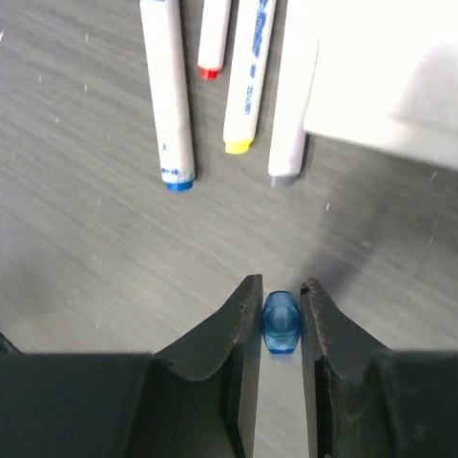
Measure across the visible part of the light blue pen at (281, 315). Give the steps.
Physical span: about 2.0 cm
Edges: (281, 290), (281, 355)
Span in the image = 355 - 290 = 65 px
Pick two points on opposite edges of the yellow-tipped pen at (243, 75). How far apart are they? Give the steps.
Physical span: about 1.3 cm
Edges: (230, 74), (263, 78)
Span in the image = sqrt((263 - 230)^2 + (78 - 74)^2) = 33 px
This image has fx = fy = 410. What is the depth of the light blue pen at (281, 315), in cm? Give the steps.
Distance from the camera = focal length * physical span / span in the image = 410 * 2.0 / 65 = 12.6 cm
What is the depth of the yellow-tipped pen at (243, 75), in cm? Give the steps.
Distance from the camera = focal length * physical span / span in the image = 410 * 1.3 / 33 = 16.2 cm
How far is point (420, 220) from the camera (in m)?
0.150
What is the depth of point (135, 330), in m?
0.307
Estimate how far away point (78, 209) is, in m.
0.277
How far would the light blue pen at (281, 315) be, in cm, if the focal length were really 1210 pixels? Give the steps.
Distance from the camera = focal length * physical span / span in the image = 1210 * 2.0 / 65 = 37.2 cm
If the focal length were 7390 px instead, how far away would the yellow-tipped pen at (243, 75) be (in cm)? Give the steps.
Distance from the camera = focal length * physical span / span in the image = 7390 * 1.3 / 33 = 291.1 cm
